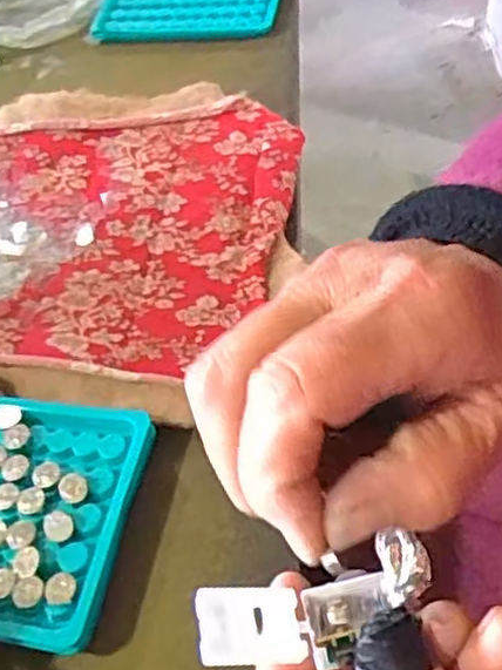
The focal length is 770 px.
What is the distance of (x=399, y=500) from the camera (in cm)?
19.3

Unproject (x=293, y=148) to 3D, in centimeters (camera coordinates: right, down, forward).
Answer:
(2.4, -10.4, 42.4)

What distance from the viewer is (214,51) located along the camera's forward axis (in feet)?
1.662

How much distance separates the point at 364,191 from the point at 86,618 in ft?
3.958

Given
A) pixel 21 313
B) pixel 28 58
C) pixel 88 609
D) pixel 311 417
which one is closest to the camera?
pixel 311 417

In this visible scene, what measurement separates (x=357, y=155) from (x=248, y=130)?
105.8cm

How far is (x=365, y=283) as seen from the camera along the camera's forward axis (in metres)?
0.200

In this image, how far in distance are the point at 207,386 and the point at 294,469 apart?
0.104 ft

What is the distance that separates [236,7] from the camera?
529 mm

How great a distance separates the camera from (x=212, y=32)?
515 millimetres

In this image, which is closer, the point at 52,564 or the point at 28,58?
the point at 52,564

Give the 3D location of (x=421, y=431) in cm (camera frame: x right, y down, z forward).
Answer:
(4.5, 2.5, 20.1)

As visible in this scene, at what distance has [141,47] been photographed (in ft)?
1.729

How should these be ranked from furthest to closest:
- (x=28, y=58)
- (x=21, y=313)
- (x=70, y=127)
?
1. (x=28, y=58)
2. (x=70, y=127)
3. (x=21, y=313)

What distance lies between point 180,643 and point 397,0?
1.740 metres

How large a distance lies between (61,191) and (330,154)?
107.8cm

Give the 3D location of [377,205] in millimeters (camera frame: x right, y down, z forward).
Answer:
(230, -236, 1395)

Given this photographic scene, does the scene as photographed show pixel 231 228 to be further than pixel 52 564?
Yes

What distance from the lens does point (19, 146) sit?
450 millimetres

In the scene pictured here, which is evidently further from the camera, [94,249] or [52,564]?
[94,249]

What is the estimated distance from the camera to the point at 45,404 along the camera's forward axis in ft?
1.091

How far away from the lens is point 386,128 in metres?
1.495

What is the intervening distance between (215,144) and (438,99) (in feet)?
4.026
